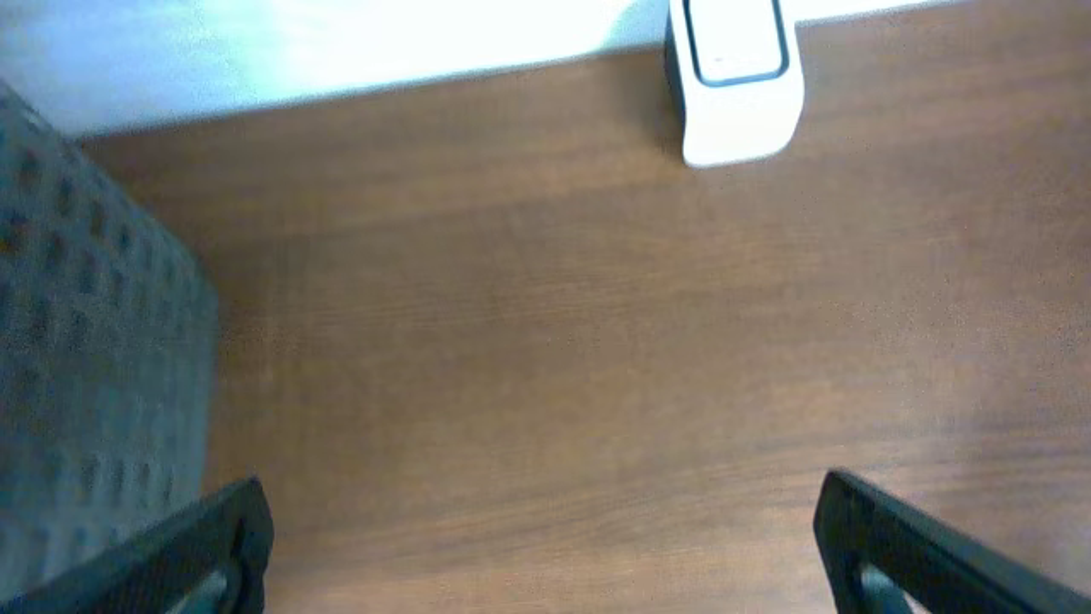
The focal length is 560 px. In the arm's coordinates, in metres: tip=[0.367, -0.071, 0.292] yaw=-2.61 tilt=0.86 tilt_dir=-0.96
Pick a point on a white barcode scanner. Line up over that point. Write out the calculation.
White barcode scanner: pixel (733, 48)
Where the gripper would land: (586, 535)
Error right in the picture ≈ 0.124 m
Error up in the picture ≈ 0.346 m
Picture right, in the arm's axes = (cos(yaw), sin(yaw)) = (cos(-2.61), sin(-2.61)) = (-0.862, -0.507)
Picture up, in the arm's axes = (-sin(yaw), cos(yaw)) = (0.507, -0.862)
Move = error right * picture right + error up * picture up = 0.124 * (-0.862, -0.507) + 0.346 * (0.507, -0.862) = (0.069, -0.361) m
Target = tip + move = (0.367, -0.071) + (0.069, -0.361) = (0.436, -0.432) m
Length of the move = sqrt(0.069^2 + (-0.361)^2) = 0.368 m
Already lined up (within 0.02 m)? 0.368 >= 0.02, so no
